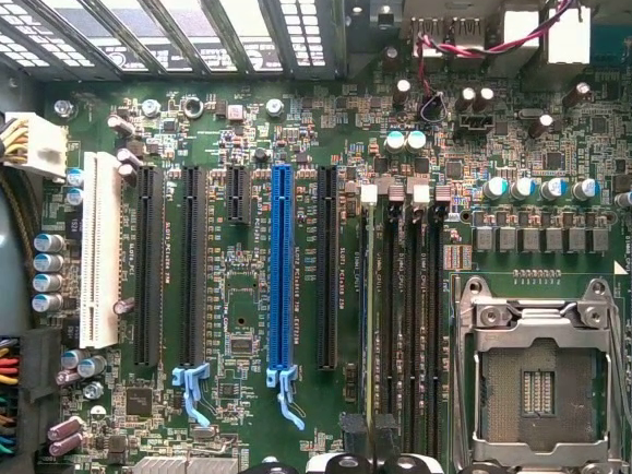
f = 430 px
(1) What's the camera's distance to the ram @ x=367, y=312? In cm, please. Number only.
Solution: 19.4
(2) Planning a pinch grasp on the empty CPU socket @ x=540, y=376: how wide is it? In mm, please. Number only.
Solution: 45
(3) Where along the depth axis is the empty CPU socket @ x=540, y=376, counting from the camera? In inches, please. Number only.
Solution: 7.6
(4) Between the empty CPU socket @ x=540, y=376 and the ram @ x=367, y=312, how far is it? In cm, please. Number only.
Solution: 8.4
